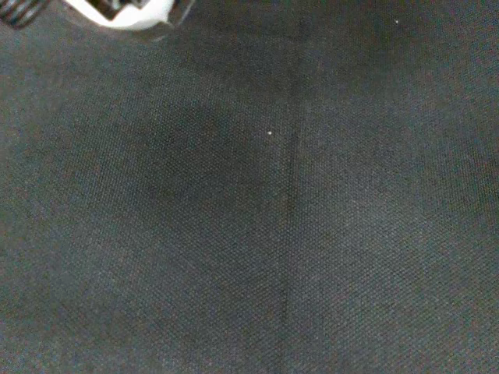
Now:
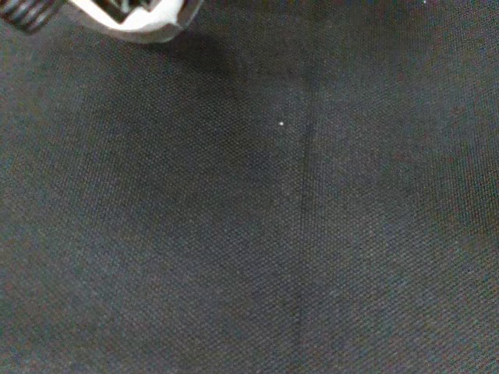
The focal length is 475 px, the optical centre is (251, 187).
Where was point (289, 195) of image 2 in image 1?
[277, 195]
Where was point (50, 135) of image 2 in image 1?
[70, 146]
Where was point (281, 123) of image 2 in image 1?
[270, 132]
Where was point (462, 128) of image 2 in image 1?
[427, 134]
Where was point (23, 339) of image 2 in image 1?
[54, 319]
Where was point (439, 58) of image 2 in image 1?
[408, 72]
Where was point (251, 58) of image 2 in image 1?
[243, 75]
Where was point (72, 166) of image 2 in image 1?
[91, 173]
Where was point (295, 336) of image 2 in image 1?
[282, 313]
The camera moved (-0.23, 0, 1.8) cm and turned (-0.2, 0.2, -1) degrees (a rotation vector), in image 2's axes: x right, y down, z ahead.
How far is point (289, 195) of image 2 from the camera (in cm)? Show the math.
Match in image 1: (277, 195)
Lens distortion: small
Without the rotation = (277, 195) rotated by (0.2, -0.2, 1) degrees = (275, 194)
Shift in x = 275 − 289 = -14 px
Pixels from centre = 275 − 251 = 24 px
Depth = (focal length × move right − pixels from centre × move ahead) ÷ shift = (475 × (-0.23) − 24 × 1.8) ÷ (-14) = (-109.25 − 43.2) ÷ (-14) = -152.45 ÷ (-14) = 10.9 cm
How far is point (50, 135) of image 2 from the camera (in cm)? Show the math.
Match in image 1: (70, 146)
Lens distortion: small
Without the rotation = (70, 146) rotated by (0.2, -0.2, 1) degrees = (69, 141)
Shift in x = 69 − 50 = 19 px
Pixels from centre = 69 − 251 = -182 px
Depth = (focal length × move right − pixels from centre × move ahead) ÷ shift = (475 × (-0.23) − (-182) × 1.8) ÷ 19 = (-109.25 − (-327.6)) ÷ 19 = 218.35 ÷ 19 = 11.5 cm
